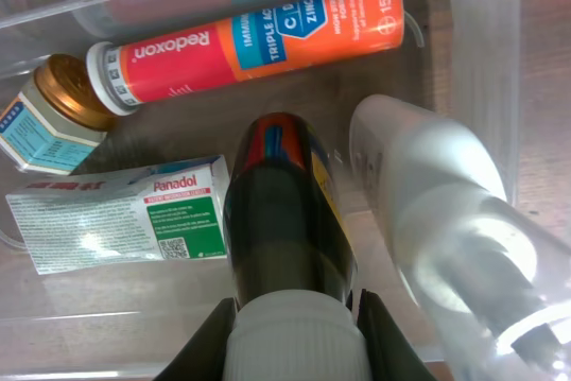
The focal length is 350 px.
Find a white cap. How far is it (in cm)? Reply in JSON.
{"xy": [295, 340], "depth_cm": 6.4}
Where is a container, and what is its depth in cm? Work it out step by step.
Position in the image: (305, 33)
Edges: (92, 83), (402, 18)
Size in pixels = √((402 − 92)² + (83 − 18)²) = 317 px
Real size ≈ 13.6 cm
Depth = focal length × real size / size in pixels = 350 × 13.6 / 317 = 15.0 cm
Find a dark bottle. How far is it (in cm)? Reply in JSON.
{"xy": [290, 253], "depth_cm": 8.2}
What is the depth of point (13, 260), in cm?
24.2
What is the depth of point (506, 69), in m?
0.166
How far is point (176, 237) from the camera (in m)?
0.179
